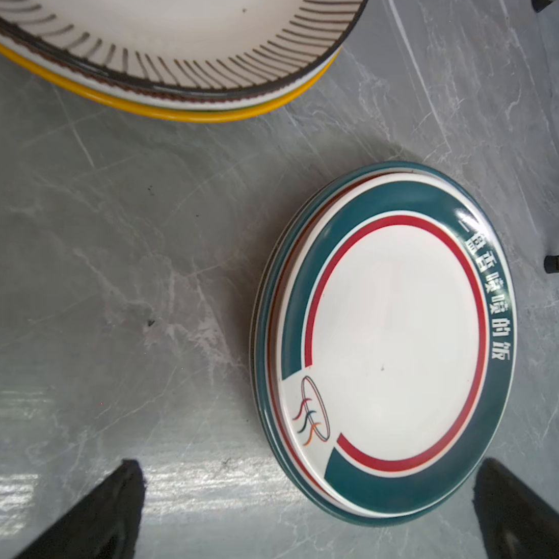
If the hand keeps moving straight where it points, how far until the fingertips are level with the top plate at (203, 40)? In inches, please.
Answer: about 4.6 in
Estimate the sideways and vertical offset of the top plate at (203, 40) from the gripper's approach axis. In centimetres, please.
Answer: 4.8 cm left; 11.0 cm up
